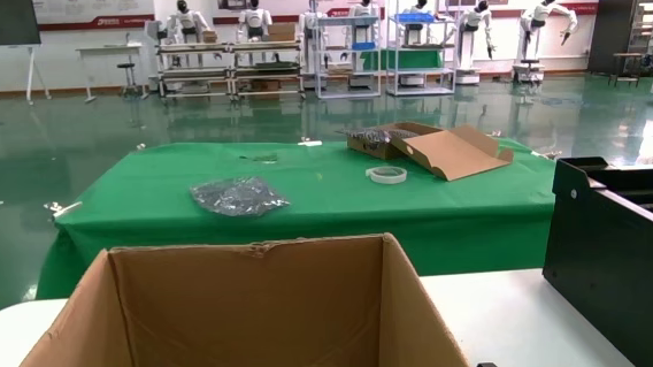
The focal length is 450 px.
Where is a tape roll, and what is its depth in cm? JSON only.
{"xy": [385, 175], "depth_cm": 108.3}
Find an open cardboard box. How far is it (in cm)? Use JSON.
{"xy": [437, 145], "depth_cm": 117.1}
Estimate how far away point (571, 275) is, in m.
0.537
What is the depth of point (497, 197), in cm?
94.1
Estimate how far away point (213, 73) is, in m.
6.257
